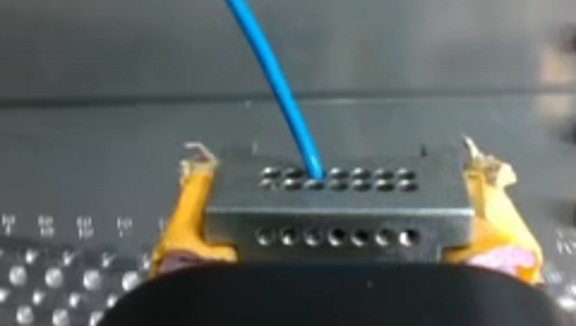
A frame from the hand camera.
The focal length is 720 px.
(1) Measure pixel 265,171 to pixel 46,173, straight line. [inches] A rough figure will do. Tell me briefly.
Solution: Just about 9 inches.
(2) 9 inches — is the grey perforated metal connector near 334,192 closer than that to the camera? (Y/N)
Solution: Y
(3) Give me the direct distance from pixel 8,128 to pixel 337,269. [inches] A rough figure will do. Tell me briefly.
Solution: 11 inches
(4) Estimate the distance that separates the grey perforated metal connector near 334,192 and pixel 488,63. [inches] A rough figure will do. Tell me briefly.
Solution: roughly 6 inches
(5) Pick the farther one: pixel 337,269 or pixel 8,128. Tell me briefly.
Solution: Looks like pixel 8,128.
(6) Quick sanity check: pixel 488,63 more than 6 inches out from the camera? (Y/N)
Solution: Y
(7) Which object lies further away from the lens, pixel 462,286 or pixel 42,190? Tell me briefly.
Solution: Pixel 42,190, by depth.
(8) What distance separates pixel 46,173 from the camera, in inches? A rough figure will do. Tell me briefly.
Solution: 13 inches or so.
